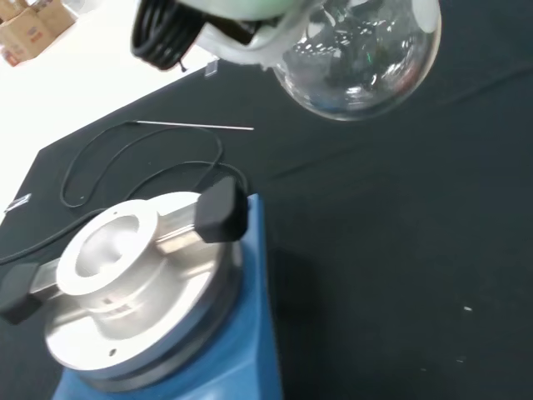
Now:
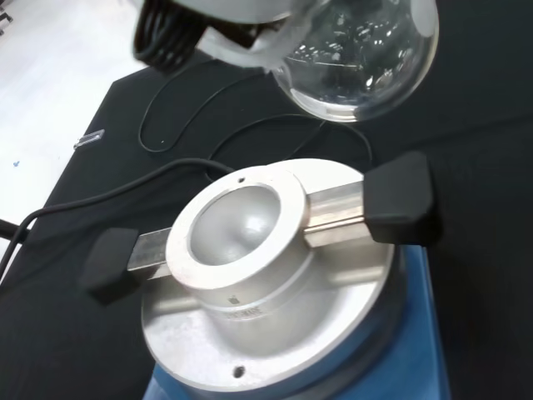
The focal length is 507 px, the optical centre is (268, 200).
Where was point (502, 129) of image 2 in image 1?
[340, 156]
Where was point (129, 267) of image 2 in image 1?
[31, 291]
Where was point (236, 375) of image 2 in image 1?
[110, 355]
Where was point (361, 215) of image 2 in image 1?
[193, 225]
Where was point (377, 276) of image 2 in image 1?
[210, 267]
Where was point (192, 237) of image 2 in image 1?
[77, 260]
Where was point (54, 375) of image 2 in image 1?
out of view
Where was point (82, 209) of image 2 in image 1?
[10, 265]
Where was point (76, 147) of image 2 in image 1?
[6, 211]
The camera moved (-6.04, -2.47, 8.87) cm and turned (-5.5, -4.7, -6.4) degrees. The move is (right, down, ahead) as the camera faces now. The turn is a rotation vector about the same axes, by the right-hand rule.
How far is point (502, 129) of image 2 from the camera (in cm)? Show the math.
Same point in image 1: (340, 156)
Lens distortion: small
Corrected for the turn = (340, 156) rotated by (5.5, 4.7, 6.4) degrees = (392, 116)
Shift in x = 392 − 502 = -110 px
Pixels from centre = 392 − 268 = 124 px
Depth = (focal length × move right − pixels from centre × move ahead) ÷ shift = (507 × (-6.04) − 124 × 8.87) ÷ (-110) = (-3062.28 − 1099.88) ÷ (-110) = -4162.16 ÷ (-110) = 37.8 cm
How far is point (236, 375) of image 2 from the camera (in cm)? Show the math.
Same point in image 1: (110, 355)
Lens distortion: small
Corrected for the turn = (110, 355) rotated by (5.5, 4.7, 6.4) degrees = (145, 285)
Shift in x = 145 − 236 = -91 px
Pixels from centre = 145 − 268 = -123 px
Depth = (focal length × move right − pixels from centre × move ahead) ÷ shift = (507 × (-6.04) − (-123) × 8.87) ÷ (-91) = (-3062.28 − (-1091.01)) ÷ (-91) = -1971.27 ÷ (-91) = 21.7 cm
